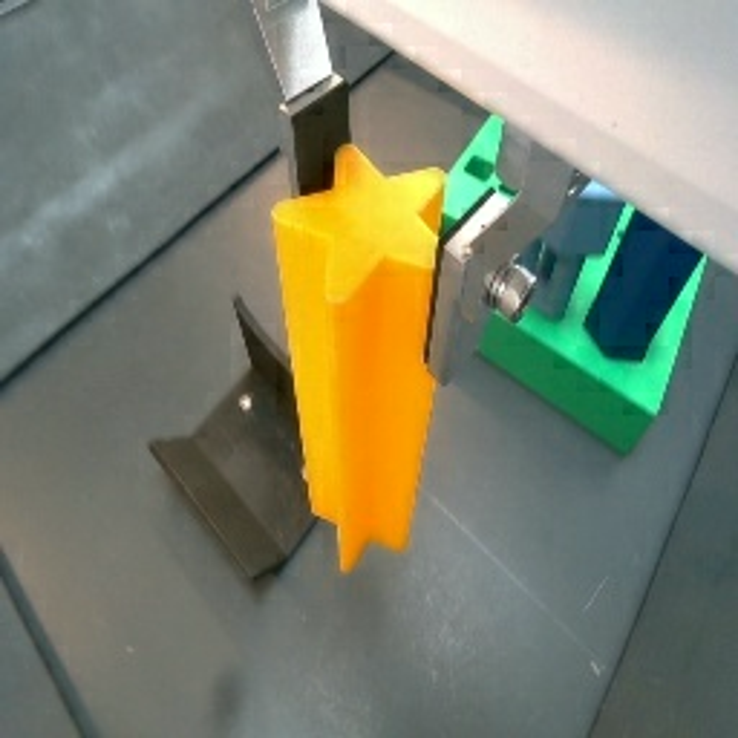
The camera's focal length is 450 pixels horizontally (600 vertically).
Please compute the straight-line distance between the fixture at (246, 462) and the surface at (451, 263). I need it in metres. It comes to 0.294 m.
dist the green board at (575, 361) to the surface at (722, 488)? I need it in metres. roughly 0.121 m
Along the viewing direction, how far away is the green board at (575, 361)? I need it in metres. Somewhere near 0.348 m.
The surface at (298, 635) or the fixture at (246, 462), which one's closer? That would be the surface at (298, 635).
Give me the direct distance from the surface at (471, 402) to the surface at (50, 523). I need it in metres. Around 0.353 m, point to point.
Nearer to camera: the surface at (50, 523), or the surface at (451, 263)? That would be the surface at (451, 263).
